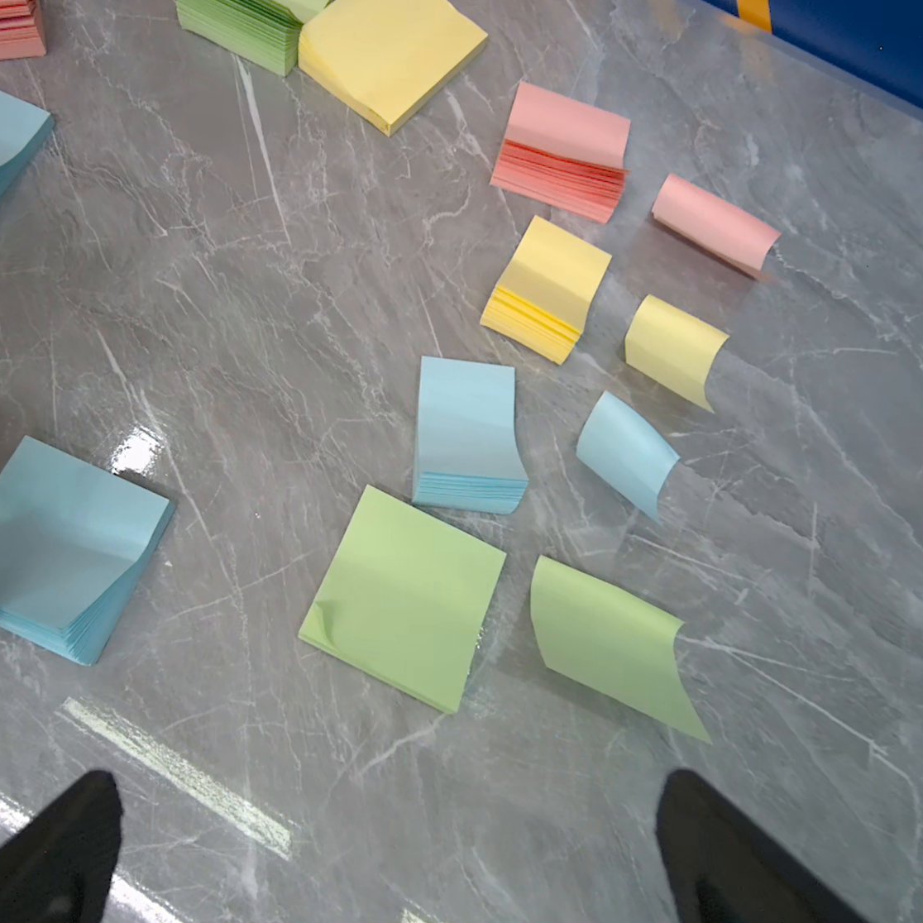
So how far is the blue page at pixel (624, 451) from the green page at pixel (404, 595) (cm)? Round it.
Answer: 14 cm
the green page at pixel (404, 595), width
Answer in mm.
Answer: 76 mm
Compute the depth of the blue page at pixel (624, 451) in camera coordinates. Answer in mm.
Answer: 300 mm
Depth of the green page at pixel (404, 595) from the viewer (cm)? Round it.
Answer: 26 cm
